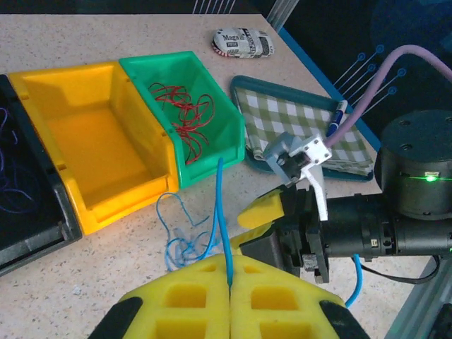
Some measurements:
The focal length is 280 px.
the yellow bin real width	4.8 inches
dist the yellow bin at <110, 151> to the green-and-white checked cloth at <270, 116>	11.9 inches
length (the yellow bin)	7.1 inches
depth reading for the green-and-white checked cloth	21.0 inches
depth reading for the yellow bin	14.5 inches
